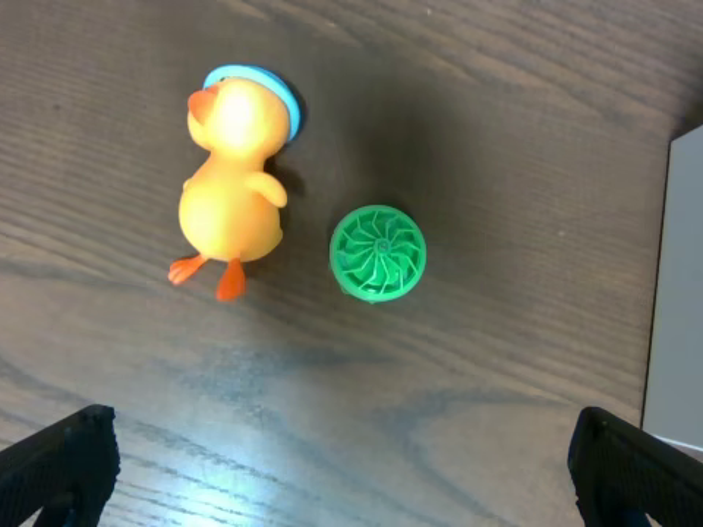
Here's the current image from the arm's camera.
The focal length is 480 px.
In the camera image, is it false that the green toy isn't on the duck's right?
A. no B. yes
B
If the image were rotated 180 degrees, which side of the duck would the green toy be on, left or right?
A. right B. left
B
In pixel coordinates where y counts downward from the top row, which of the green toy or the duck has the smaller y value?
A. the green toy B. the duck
B
